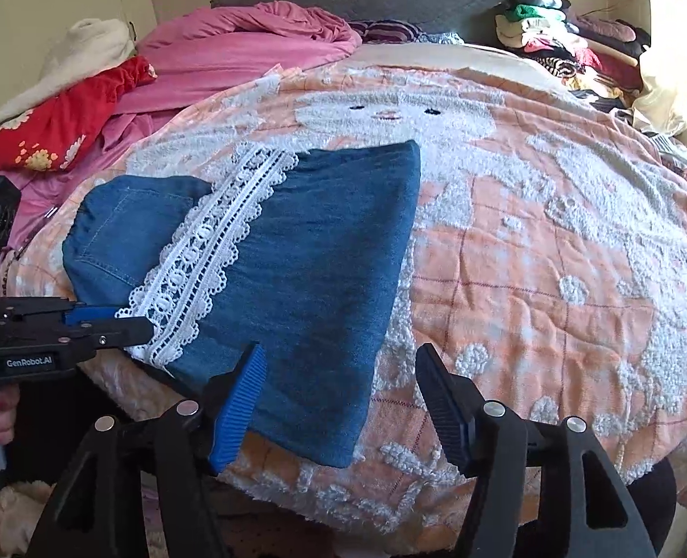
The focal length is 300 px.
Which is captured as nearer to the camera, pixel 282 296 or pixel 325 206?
pixel 282 296

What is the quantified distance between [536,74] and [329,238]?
109.5 cm

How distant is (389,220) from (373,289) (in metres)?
0.050

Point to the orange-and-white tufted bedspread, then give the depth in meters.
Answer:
(564,245), 0.182 meters

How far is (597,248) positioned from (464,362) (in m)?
0.156

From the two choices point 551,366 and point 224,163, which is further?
point 224,163

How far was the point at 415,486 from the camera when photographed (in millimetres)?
130

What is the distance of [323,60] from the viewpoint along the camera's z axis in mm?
858

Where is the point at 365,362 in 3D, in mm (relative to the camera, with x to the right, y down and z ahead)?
(11, 43, 149)

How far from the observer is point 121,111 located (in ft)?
1.557

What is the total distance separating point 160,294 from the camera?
0.175m

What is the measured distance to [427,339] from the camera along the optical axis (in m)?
0.156

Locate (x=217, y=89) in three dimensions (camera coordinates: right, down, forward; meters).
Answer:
(-0.329, -0.494, 0.625)

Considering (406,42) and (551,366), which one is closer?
(551,366)

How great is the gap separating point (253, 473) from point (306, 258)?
0.144 m

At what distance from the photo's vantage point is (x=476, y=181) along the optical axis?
238 mm

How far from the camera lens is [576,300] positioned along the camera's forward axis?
15.0 cm

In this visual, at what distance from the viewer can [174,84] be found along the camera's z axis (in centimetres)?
54.7
